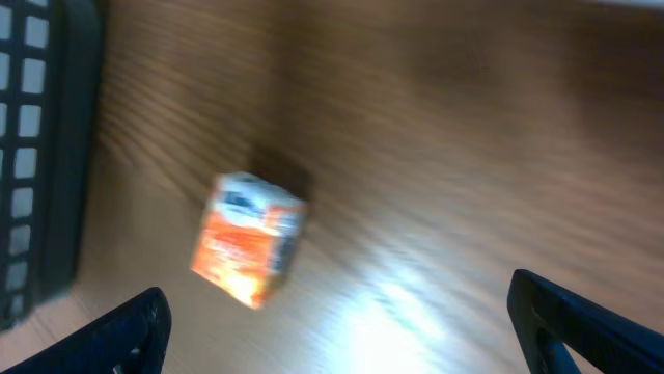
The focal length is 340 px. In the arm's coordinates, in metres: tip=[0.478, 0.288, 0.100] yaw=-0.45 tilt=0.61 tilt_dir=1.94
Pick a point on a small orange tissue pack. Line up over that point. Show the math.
Small orange tissue pack: pixel (254, 213)
Going straight down, the gripper lands at: (415, 242)
Offset right in the picture ≈ -0.091 m
Offset up in the picture ≈ 0.015 m
Picture right, in the arm's axes = (cos(yaw), sin(yaw)) = (cos(-0.45), sin(-0.45)) = (0.900, -0.435)
Picture up, in the arm's axes = (-sin(yaw), cos(yaw)) = (0.435, 0.900)
Move = offset right × picture right + offset up × picture up = -0.091 × (0.900, -0.435) + 0.015 × (0.435, 0.900) = (-0.075, 0.053) m
Target = tip + move = (0.478, 0.288) + (-0.075, 0.053) = (0.403, 0.341) m
Length of the move = √((-0.075)² + 0.053²) = 0.092 m
Lined up to begin with (within 0.02 m)? 0.092 ≥ 0.02, so no
